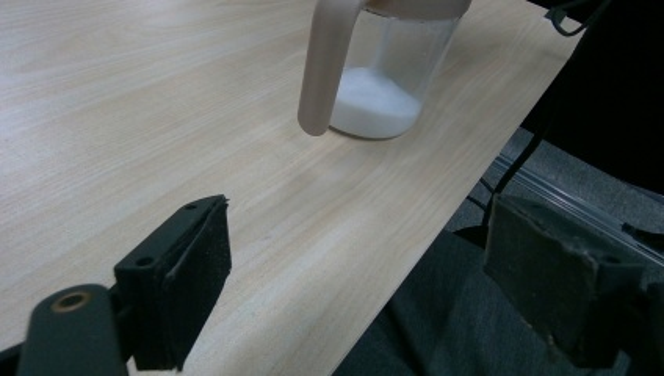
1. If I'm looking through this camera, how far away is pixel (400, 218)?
0.18m
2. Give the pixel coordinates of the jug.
(384, 86)
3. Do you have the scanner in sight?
no
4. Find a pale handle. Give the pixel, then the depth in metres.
(321, 71), 0.15m
